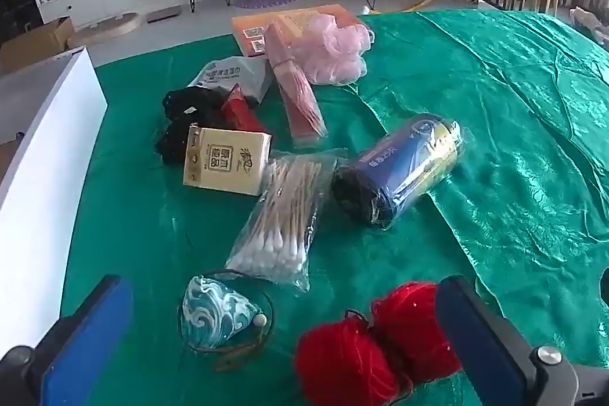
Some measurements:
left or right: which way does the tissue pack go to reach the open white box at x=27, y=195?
left

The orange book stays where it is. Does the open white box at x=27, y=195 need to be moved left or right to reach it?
right

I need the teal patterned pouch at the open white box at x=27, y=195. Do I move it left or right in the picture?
left

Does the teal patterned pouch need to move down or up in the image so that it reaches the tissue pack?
up

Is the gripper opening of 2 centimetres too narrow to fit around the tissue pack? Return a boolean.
true

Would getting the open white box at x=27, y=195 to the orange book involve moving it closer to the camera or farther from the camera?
farther

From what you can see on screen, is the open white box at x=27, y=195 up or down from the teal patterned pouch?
up

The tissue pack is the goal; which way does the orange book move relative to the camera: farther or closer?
closer

